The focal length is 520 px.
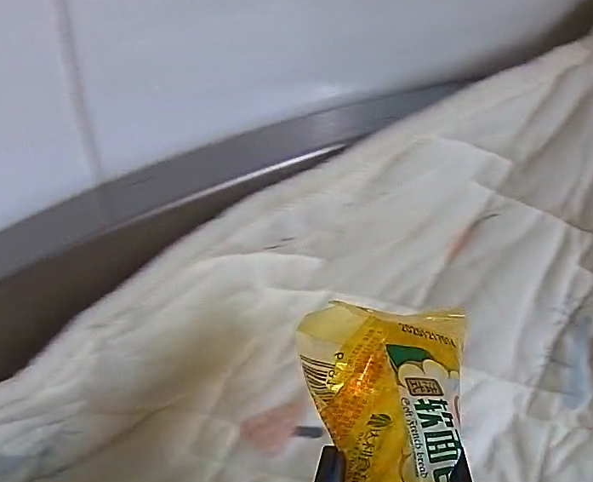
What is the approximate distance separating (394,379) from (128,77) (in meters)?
0.124

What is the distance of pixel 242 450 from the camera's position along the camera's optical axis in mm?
205

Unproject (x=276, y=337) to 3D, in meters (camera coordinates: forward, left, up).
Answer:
(0.212, 0.009, -0.039)

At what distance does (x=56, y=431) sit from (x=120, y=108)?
11.4cm

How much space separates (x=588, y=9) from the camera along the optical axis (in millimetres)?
243

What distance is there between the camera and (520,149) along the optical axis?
226 millimetres

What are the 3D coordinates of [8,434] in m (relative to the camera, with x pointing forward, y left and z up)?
(0.147, 0.099, -0.058)

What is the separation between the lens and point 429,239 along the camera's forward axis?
0.223 metres

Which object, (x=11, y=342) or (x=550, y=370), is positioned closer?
(x=11, y=342)

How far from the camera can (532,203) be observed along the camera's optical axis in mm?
230

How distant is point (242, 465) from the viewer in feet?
0.663

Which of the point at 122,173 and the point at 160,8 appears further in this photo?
the point at 122,173

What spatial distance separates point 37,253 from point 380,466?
12.1cm

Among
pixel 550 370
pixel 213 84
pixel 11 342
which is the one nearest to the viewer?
pixel 11 342

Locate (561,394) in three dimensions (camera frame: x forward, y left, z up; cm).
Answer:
(22.2, -12.7, -7.2)

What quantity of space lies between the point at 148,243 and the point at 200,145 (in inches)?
1.79

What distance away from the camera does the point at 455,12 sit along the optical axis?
207 millimetres

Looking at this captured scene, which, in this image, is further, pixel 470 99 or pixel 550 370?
pixel 550 370

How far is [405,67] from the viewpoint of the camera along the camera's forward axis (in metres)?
0.213

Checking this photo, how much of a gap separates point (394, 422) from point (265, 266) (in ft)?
0.300

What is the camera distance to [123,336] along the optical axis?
158mm

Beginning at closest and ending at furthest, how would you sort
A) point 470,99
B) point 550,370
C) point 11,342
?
point 11,342
point 470,99
point 550,370

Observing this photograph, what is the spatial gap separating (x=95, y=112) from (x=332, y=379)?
11.4 cm
